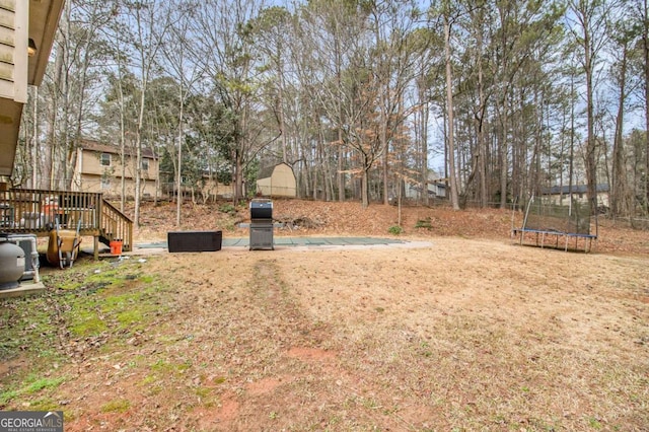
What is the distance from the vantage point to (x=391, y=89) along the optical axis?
1468 centimetres

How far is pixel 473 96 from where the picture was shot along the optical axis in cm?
1838

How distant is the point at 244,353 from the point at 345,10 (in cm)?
1491

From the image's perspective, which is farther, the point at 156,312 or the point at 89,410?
the point at 156,312

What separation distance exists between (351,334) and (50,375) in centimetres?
247

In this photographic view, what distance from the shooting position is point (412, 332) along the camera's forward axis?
115 inches

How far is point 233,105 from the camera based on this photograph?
14688mm

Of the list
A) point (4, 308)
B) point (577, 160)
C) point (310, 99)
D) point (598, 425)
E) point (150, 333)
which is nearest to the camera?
point (598, 425)

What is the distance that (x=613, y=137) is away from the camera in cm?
2038

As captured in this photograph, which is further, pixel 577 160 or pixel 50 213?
pixel 577 160

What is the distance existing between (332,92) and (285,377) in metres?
14.8

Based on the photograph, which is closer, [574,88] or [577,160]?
[574,88]

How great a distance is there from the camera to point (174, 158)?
15.7 meters

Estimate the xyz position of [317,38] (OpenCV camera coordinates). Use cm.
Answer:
(-32, -860, 1354)

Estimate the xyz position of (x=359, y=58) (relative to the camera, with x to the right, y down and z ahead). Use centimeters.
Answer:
(176, -792, 1407)

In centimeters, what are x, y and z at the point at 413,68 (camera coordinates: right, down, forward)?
(455, -757, 1438)

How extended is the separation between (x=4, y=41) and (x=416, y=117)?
2271cm

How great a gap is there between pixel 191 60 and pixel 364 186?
10.1 meters

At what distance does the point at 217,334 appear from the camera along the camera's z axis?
111 inches

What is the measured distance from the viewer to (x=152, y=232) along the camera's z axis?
441 inches

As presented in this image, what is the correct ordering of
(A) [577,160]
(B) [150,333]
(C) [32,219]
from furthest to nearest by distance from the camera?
1. (A) [577,160]
2. (C) [32,219]
3. (B) [150,333]

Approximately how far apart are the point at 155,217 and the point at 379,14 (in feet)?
46.9

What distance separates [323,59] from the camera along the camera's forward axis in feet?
45.5
